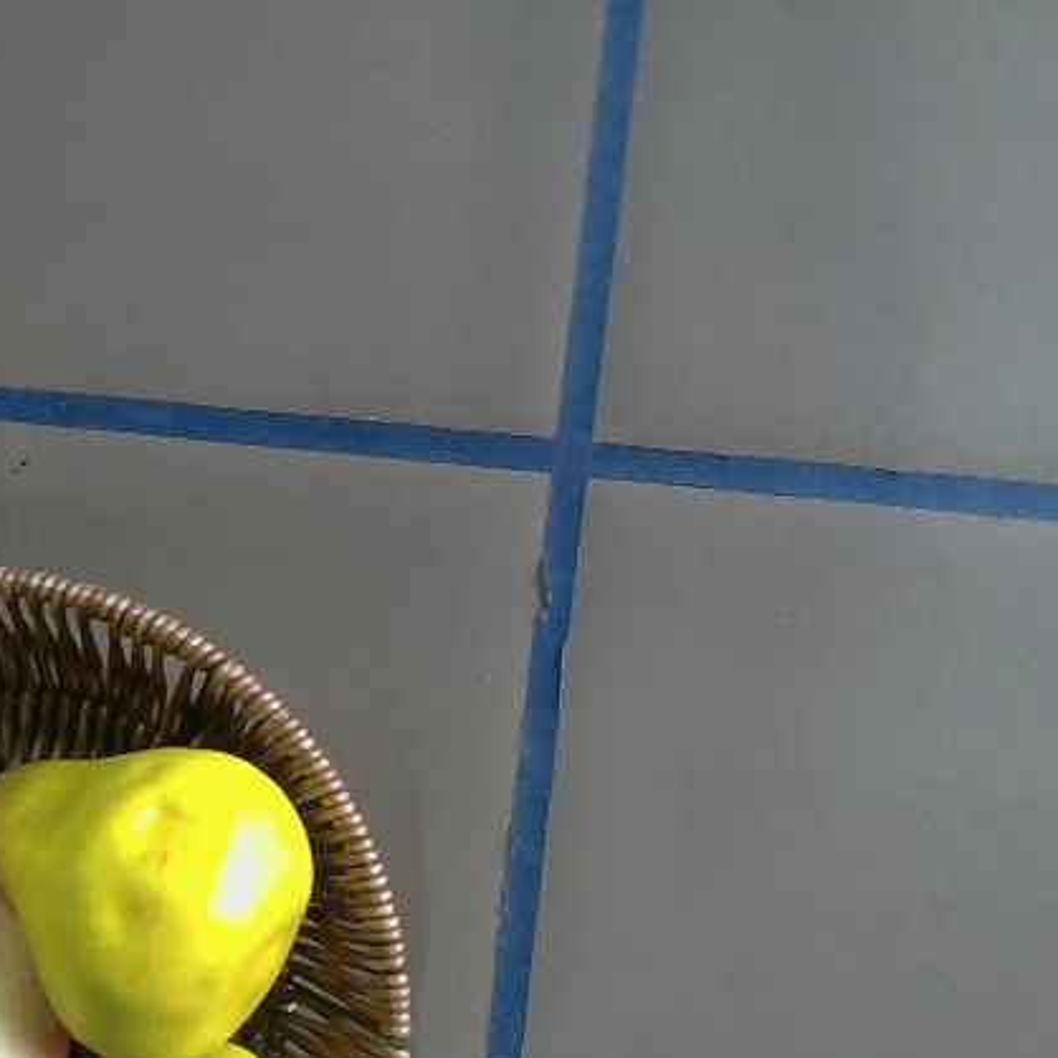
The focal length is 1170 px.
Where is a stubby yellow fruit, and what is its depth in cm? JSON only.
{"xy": [153, 871], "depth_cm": 25.9}
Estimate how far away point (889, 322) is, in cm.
32.3
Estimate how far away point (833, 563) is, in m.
0.326
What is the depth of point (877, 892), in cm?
32.6
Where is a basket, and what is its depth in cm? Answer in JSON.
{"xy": [89, 672], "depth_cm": 32.2}
